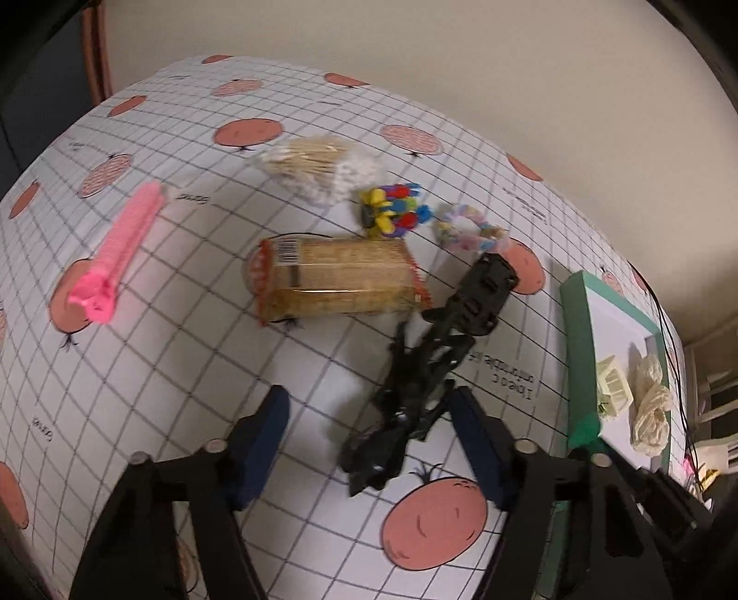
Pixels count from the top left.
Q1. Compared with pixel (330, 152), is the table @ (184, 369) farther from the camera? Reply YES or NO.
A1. NO

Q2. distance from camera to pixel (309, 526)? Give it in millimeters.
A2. 118 mm

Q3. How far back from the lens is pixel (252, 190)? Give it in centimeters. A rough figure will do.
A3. 19 cm

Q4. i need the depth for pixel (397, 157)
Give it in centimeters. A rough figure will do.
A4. 25 cm

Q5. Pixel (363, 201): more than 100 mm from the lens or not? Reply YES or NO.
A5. YES

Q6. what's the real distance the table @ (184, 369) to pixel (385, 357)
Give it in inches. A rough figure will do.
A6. 5 in

